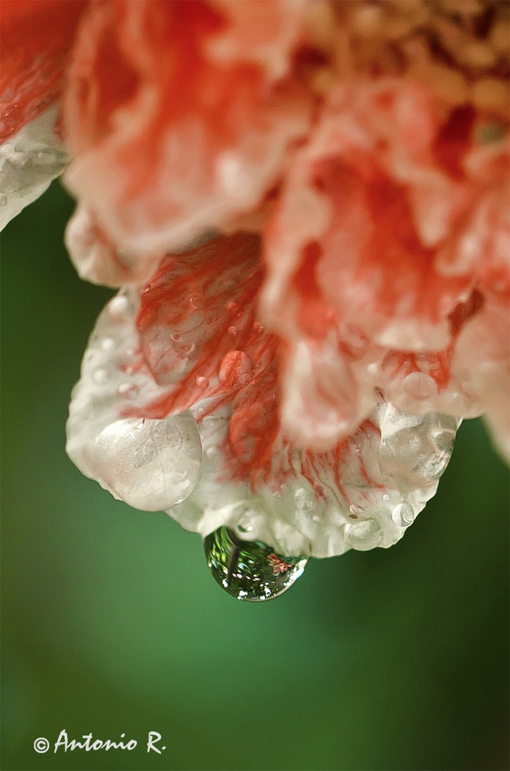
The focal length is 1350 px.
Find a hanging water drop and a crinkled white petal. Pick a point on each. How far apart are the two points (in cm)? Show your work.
Hanging water drop: pixel (250, 567), depth ~ 5.9 cm
Crinkled white petal: pixel (202, 482), depth ~ 5.5 cm
Gap across the image ~ 0.4 cm
Depth gap = 5.9 - 5.5 = 0.4 cm
Distance = sqrt(gap across the image**2 + depth gap**2) = sqrt(0.4**2 + 0.4**2) = 0.6 cm
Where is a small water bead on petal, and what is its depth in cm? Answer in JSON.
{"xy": [148, 460], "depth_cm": 5.1}
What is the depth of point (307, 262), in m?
0.042
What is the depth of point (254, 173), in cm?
4.0
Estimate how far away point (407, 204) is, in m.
0.042
